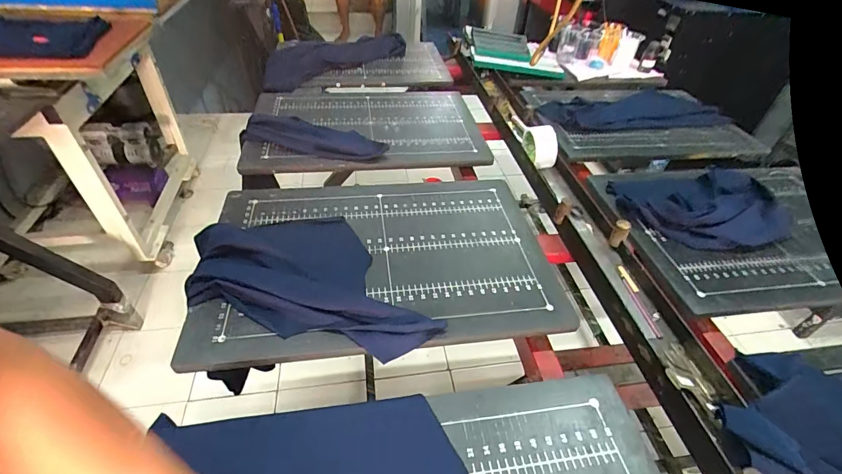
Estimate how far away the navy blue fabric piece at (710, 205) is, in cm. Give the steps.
Edge pixels: (625, 217), (782, 205)
Actual span ~ 32.9 cm
Apparent span = sqrt((782 - 625)**2 + (217 - 205)**2) = 157 px
Focal length ~ 390 px
Distance from the camera = focal length * actual span / apparent span = 390 * 32.9 / 157 = 81.7 cm
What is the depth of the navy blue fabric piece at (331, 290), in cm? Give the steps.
Edge pixels: (197, 264), (446, 327)
Actual span ~ 41.2 cm
Apparent span = sqrt((446 - 197)**2 + (327 - 264)**2) = 257 px
Distance from the camera = focal length * actual span / apparent span = 390 * 41.2 / 257 = 62.5 cm
